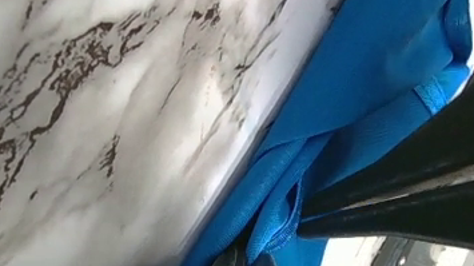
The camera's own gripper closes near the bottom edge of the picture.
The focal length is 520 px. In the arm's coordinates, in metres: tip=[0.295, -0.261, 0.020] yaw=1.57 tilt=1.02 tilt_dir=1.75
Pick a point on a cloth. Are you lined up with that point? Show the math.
Cloth: pixel (386, 64)
Going straight down, the gripper lands at: (228, 253)
Offset right in the picture ≈ 0.058 m
Offset up in the picture ≈ 0.039 m
Picture right, in the arm's axes = (cos(yaw), sin(yaw)) = (cos(1.57), sin(1.57)) = (0.001, 1.000)
Picture up, in the arm's axes = (-sin(yaw), cos(yaw)) = (-1.000, 0.001)
Move = offset right · picture right + offset up · picture up = 0.058 · (0.001, 1.000) + 0.039 · (-1.000, 0.001) = (-0.039, 0.058) m
New position = tip + move = (0.295, -0.261) + (-0.039, 0.058) = (0.256, -0.203) m
Length of the move = √((-0.039)² + 0.058²) = 0.070 m
Lined up (within 0.02 m)? 0.070 ≥ 0.02, so no
